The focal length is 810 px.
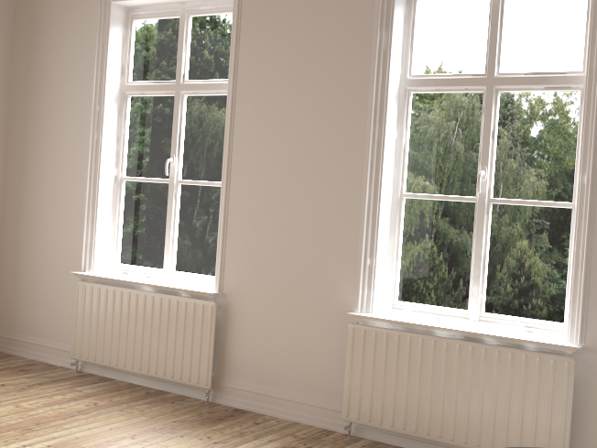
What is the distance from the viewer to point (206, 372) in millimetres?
4917

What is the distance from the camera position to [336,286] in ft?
14.8

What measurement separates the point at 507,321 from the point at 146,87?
2910 millimetres

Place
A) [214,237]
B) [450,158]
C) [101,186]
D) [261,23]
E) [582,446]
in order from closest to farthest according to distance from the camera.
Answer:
1. [582,446]
2. [450,158]
3. [261,23]
4. [214,237]
5. [101,186]

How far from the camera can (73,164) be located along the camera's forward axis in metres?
5.70

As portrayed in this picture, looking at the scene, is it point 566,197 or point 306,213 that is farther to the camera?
point 306,213

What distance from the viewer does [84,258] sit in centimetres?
563

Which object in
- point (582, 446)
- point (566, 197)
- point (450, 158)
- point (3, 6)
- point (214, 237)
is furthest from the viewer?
point (3, 6)

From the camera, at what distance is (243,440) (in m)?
4.23

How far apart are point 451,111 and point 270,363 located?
1.78 meters

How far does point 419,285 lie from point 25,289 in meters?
3.03

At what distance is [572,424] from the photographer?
380 cm

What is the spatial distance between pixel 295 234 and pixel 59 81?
227cm

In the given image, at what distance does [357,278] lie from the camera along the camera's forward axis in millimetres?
4443

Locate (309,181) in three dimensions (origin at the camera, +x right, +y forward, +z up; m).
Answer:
(0.06, 4.63, 0.24)

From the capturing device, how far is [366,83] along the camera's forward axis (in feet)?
14.5

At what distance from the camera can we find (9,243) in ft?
19.9

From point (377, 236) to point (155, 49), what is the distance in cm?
221

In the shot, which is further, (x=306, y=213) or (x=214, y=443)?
(x=306, y=213)

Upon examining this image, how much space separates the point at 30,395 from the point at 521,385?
285 cm

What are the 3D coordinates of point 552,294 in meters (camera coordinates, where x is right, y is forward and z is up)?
(1.29, 4.07, -0.36)

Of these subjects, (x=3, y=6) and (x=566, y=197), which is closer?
(x=566, y=197)

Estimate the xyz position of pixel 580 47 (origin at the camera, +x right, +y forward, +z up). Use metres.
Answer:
(1.41, 4.00, 0.89)
